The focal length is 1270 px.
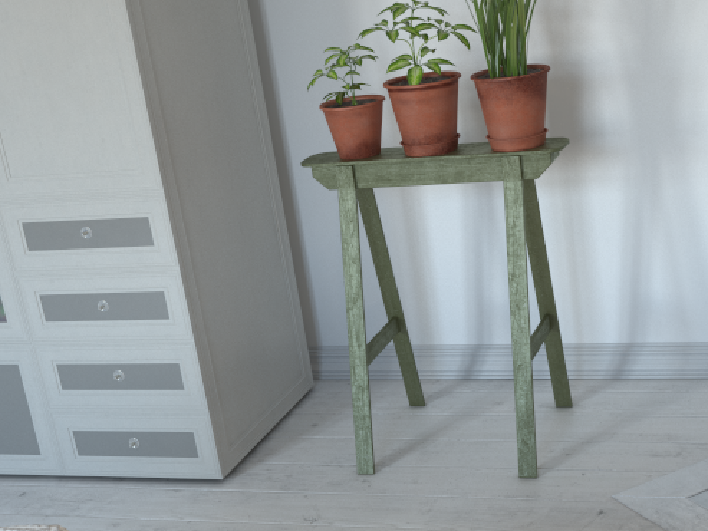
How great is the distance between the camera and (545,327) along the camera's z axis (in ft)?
10.6

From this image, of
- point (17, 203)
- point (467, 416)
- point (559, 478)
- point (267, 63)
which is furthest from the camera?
point (267, 63)

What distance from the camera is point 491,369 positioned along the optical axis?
3.70 m

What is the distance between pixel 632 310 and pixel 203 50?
136 centimetres

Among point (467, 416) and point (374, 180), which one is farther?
point (467, 416)

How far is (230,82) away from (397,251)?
707mm

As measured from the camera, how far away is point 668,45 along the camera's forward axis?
3272mm

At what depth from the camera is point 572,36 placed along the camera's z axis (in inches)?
132

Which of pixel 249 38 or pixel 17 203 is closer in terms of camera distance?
pixel 17 203

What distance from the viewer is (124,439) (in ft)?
11.0

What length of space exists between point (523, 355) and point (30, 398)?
52.2 inches

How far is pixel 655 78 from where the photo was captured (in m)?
3.31

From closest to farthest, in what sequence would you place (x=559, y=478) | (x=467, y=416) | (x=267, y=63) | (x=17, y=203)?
(x=559, y=478), (x=17, y=203), (x=467, y=416), (x=267, y=63)

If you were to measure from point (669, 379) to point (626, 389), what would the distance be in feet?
0.43

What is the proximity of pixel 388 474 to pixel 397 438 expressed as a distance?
8.4 inches

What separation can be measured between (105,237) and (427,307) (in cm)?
102

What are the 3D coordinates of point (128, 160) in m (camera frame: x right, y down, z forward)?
(-0.53, -0.25, 3.09)

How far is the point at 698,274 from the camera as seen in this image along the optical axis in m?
3.43

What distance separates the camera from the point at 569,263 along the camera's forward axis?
3556 millimetres

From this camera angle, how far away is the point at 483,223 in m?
3.61

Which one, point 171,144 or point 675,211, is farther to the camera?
point 675,211

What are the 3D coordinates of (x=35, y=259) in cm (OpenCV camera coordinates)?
(-80, -1, 328)

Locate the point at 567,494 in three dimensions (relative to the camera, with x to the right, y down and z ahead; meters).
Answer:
(0.50, 0.54, 2.94)
